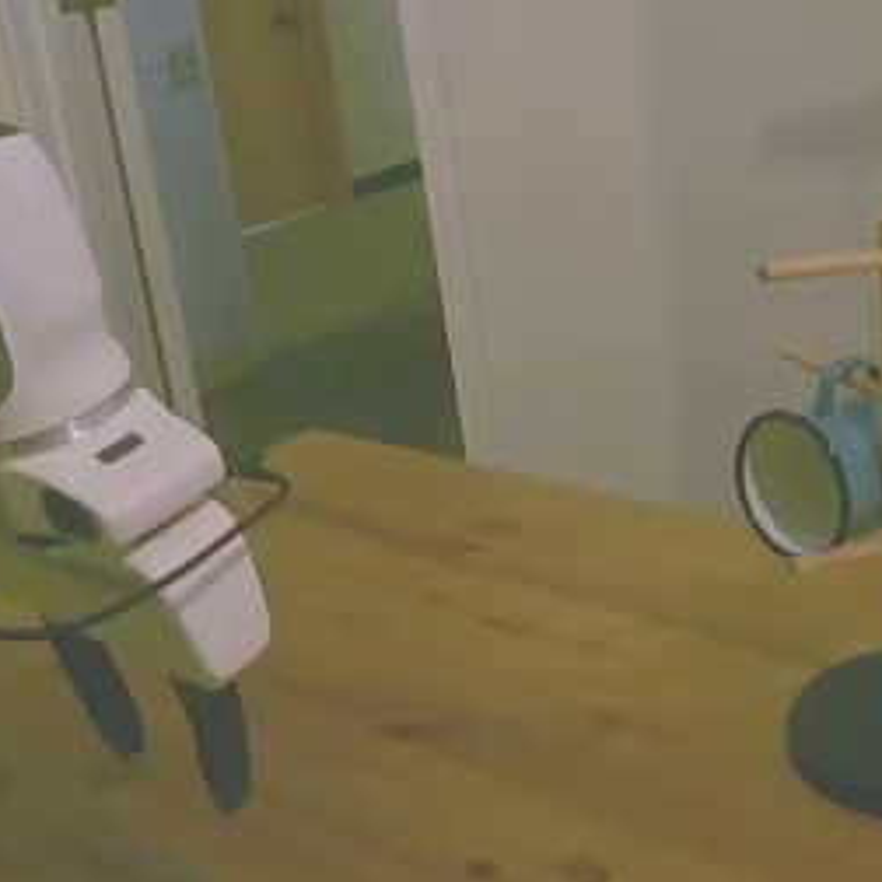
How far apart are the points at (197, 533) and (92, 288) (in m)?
0.117
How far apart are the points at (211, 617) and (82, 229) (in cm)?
17.9
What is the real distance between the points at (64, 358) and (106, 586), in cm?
11.1
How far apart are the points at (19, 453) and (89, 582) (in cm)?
8.2
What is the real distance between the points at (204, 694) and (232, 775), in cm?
5.7
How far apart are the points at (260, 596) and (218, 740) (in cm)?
9.5
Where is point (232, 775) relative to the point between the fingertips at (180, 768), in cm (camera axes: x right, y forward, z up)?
3.5, -3.7, 1.0
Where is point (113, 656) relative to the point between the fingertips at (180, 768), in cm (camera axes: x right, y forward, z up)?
-3.8, 1.2, 5.4
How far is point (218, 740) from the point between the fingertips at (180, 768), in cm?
6.8
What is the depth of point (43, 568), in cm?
66.8
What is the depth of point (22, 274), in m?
0.576
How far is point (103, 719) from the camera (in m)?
0.718
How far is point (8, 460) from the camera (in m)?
0.596
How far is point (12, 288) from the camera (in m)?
0.574
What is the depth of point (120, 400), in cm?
61.8
